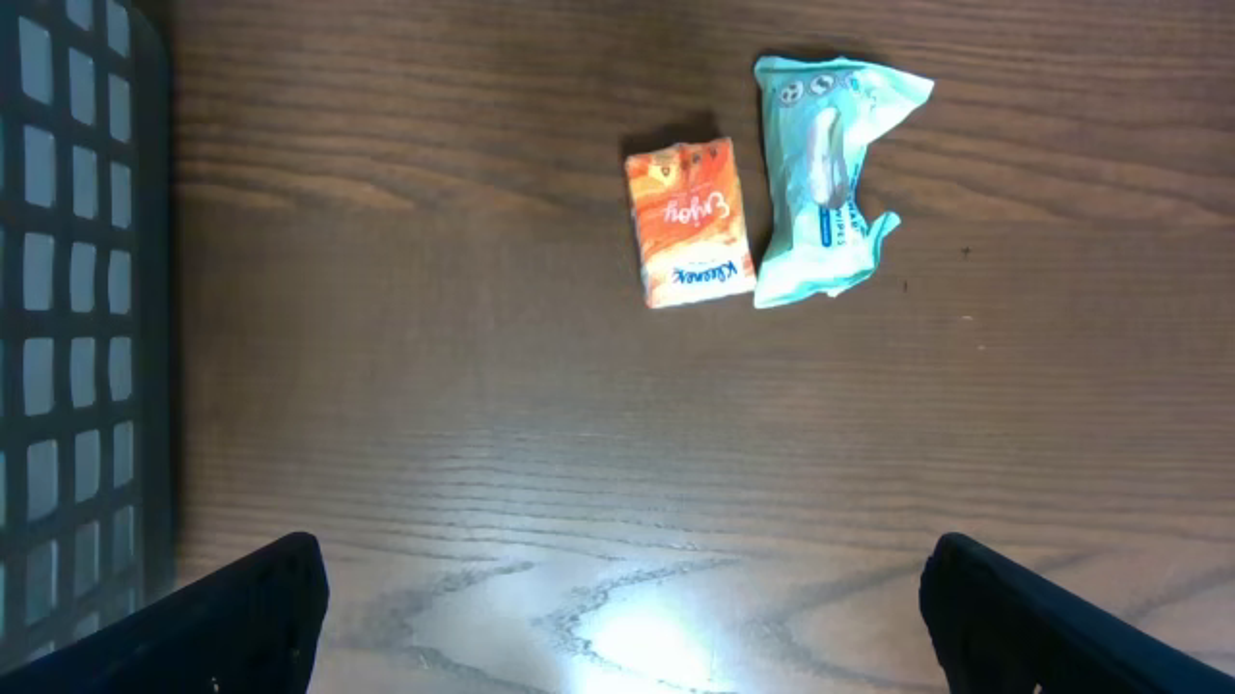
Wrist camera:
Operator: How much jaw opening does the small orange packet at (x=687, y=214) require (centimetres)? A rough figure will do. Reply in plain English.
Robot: 5 cm
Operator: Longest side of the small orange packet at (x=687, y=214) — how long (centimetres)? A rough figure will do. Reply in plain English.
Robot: That's around 7 cm.
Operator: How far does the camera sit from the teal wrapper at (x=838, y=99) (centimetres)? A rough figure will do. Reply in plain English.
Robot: That's 28 cm.
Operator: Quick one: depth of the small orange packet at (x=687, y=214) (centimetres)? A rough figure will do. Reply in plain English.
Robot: 29 cm or so.
